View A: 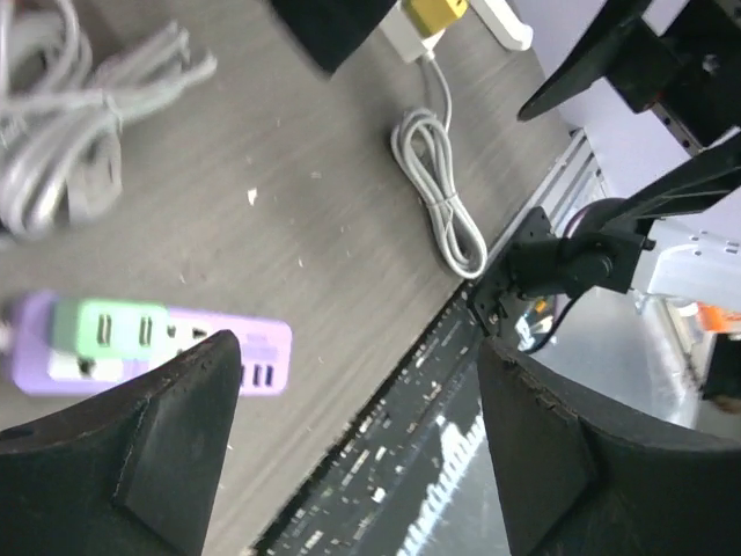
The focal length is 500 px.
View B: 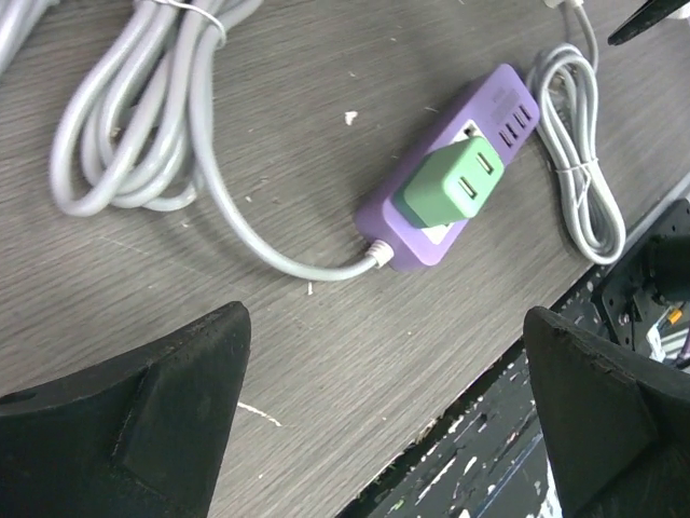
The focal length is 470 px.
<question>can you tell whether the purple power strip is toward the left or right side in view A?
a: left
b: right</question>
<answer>a</answer>
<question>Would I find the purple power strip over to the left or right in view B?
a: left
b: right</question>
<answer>b</answer>
